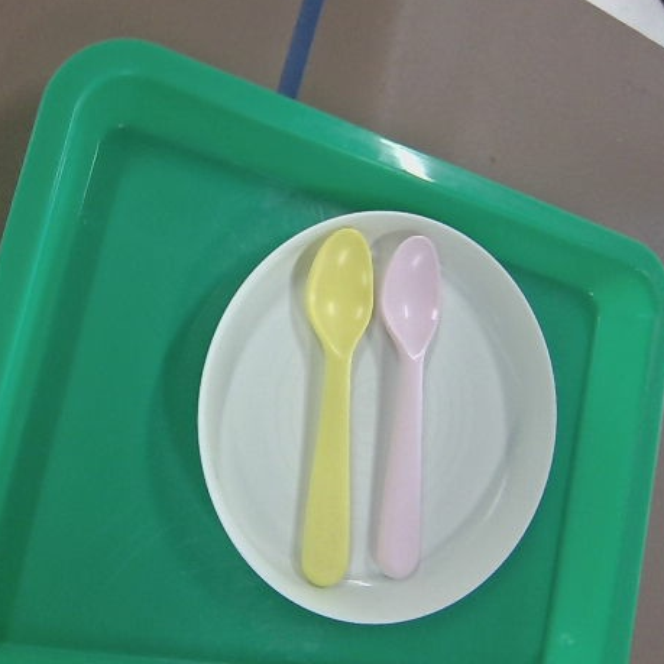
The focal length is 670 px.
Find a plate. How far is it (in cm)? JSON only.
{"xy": [488, 417], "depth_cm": 35.0}
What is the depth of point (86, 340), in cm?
28.9
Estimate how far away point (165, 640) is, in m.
0.29
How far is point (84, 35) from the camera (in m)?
0.30
